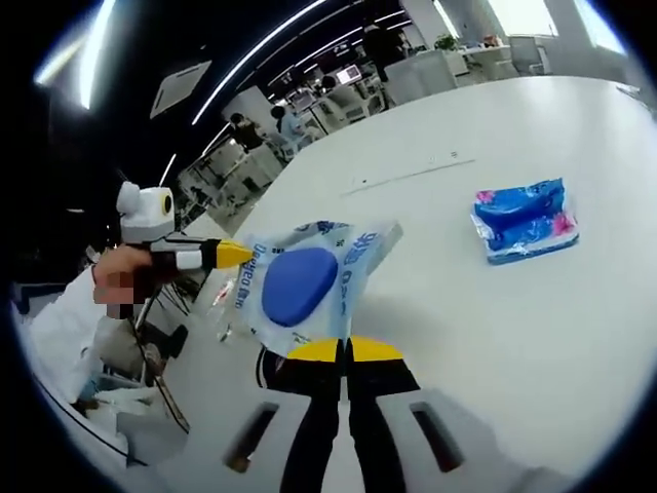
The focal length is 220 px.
the spot at (382,110) depth estimate - 243 cm
the pouch near (303,282) depth estimate - 18 cm
Euclidean distance the smaller packet near (524,221) to the pouch near (303,282) - 25 cm
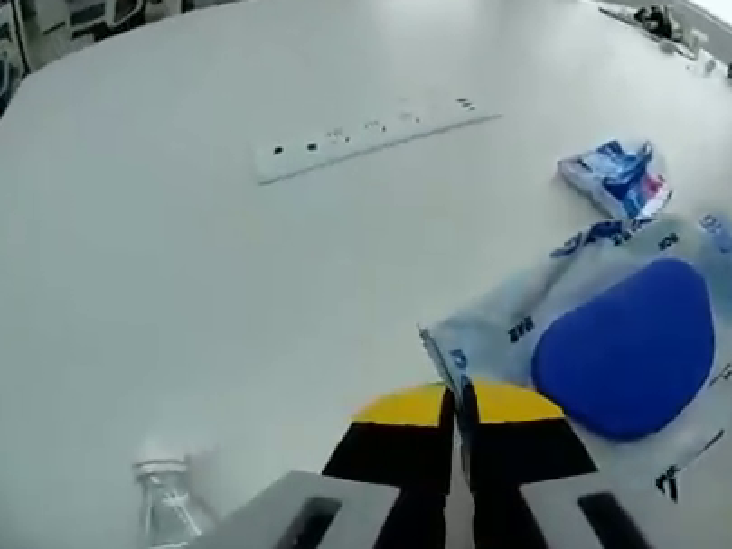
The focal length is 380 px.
the white table near (141,255) depth estimate - 28 cm
the spot at (575,524) depth estimate - 5 cm
Euclidean distance the white table near (141,255) to the spot at (485,176) - 32 cm
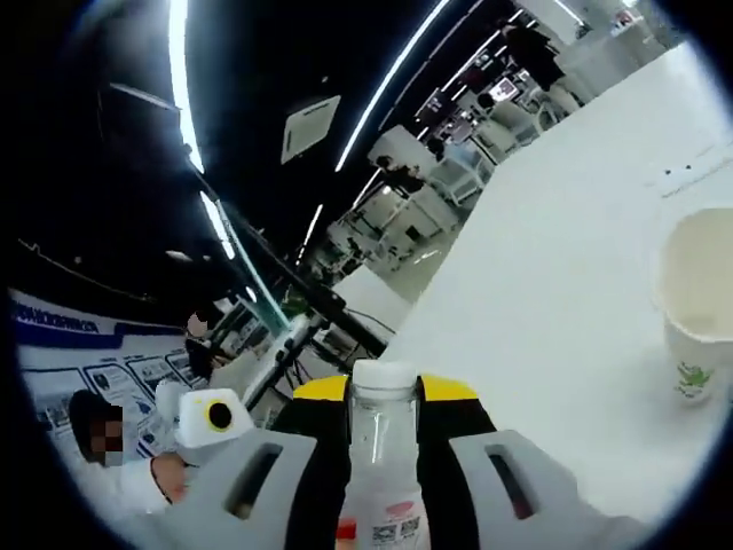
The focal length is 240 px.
the spot at (565,394) depth estimate - 11 cm
the spot at (431,339) depth estimate - 33 cm
Euclidean distance the spot at (565,394) to the spot at (339,312) - 45 cm
